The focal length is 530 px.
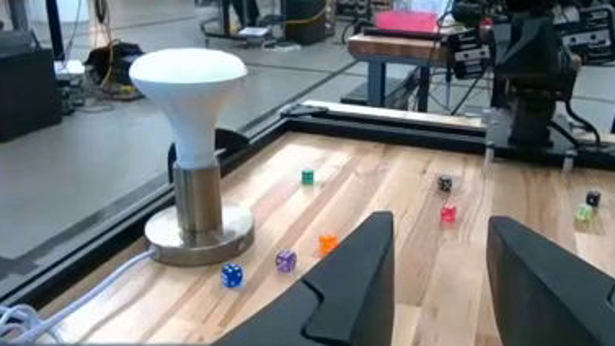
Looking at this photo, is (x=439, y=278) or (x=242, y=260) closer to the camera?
(x=439, y=278)

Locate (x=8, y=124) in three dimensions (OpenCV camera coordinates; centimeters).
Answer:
(-162.6, -27.1, 319.7)

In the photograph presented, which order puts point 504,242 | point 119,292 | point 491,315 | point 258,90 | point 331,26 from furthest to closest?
point 331,26 > point 258,90 > point 119,292 > point 491,315 > point 504,242

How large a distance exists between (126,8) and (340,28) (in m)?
1.792

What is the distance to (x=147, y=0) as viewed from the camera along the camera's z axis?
15.964 ft

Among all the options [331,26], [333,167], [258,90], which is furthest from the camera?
[331,26]

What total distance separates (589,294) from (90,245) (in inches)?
18.32

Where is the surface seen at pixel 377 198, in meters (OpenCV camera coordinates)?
(0.076, 0.027, 0.563)

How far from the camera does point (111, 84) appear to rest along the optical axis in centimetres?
386.1

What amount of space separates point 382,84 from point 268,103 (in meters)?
1.521

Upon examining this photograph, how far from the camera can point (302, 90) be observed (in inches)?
134.49

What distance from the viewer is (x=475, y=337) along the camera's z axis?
365 mm

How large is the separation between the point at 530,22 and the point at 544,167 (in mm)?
206

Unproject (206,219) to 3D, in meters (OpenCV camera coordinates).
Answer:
(-0.088, 0.041, 0.494)

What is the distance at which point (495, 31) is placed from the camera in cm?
53.9

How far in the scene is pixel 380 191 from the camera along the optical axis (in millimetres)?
580

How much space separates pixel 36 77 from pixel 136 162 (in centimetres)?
93.1

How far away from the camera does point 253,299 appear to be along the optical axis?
416 millimetres

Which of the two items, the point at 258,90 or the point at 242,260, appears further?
the point at 258,90

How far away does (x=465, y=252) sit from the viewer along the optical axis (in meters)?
0.464

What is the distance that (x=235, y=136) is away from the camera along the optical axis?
2.246 feet

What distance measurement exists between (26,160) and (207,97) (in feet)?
9.250

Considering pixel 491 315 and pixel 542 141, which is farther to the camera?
pixel 542 141
